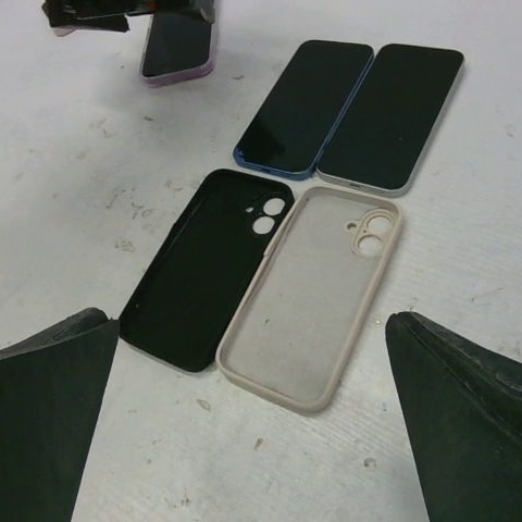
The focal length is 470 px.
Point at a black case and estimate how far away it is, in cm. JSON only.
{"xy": [186, 298], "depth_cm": 32.8}
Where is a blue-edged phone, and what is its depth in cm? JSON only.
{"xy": [291, 125], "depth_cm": 38.3}
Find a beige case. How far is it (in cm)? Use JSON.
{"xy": [289, 339], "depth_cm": 29.6}
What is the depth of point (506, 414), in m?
0.080
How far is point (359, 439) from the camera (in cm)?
26.0
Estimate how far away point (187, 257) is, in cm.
34.5
